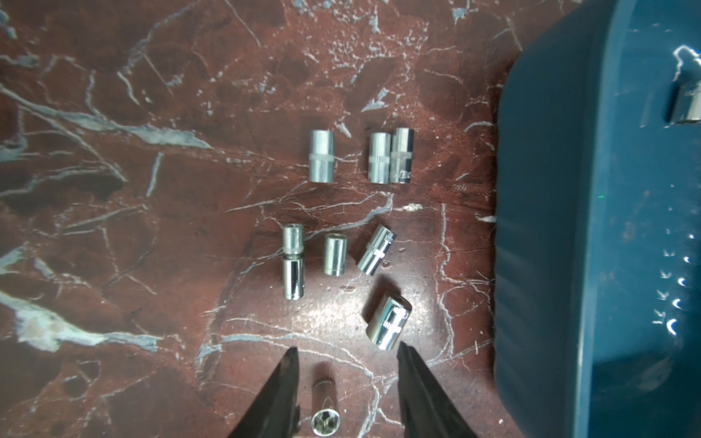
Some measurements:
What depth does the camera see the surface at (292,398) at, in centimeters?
8.0

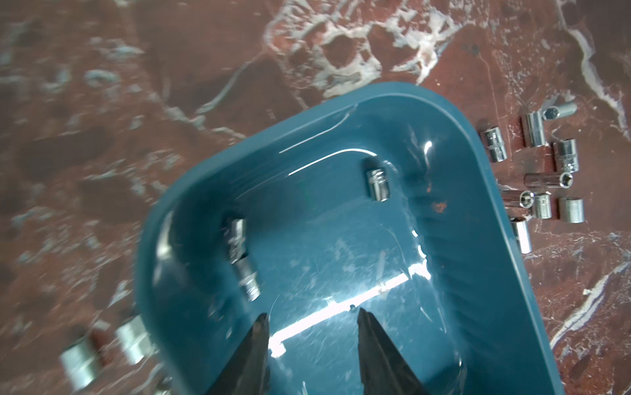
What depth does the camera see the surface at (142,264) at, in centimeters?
8.5

